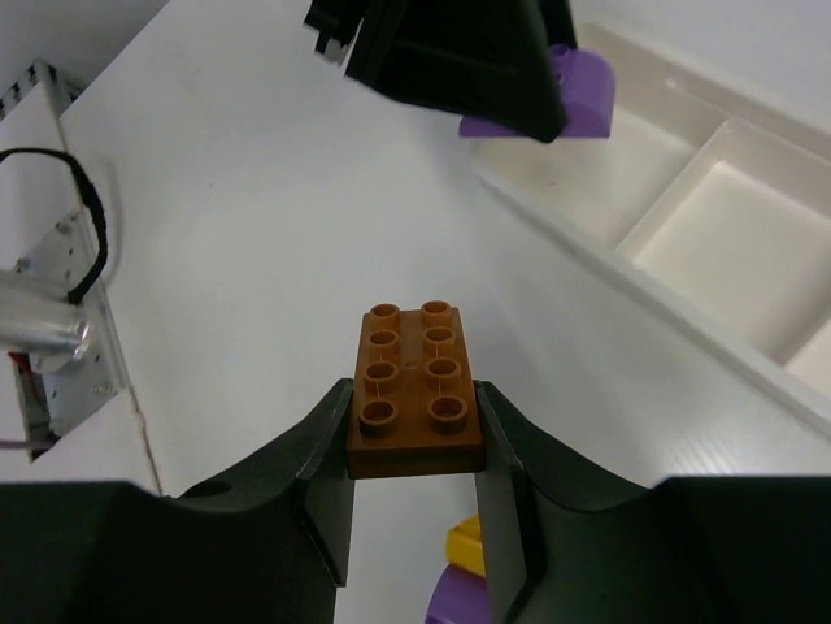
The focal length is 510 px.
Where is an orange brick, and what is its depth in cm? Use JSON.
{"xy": [413, 388], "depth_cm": 13.2}
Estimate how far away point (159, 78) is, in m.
0.487
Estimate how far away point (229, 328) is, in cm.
39.0
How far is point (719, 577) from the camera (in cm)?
3.3
